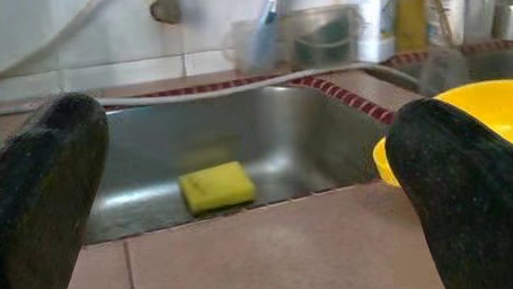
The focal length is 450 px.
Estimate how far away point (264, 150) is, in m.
0.70
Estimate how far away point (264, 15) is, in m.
0.68
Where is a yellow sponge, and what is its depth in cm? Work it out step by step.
Position in the image: (218, 184)
Edges: (184, 196), (250, 179)
Span in the image = sqrt((250 - 184)^2 + (196 - 179)^2) = 68 px
True span ≈ 9.7 cm
Distance from the camera = focal length * true span / span in the image = 450 * 9.7 / 68 = 64.2 cm
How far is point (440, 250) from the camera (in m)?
0.08
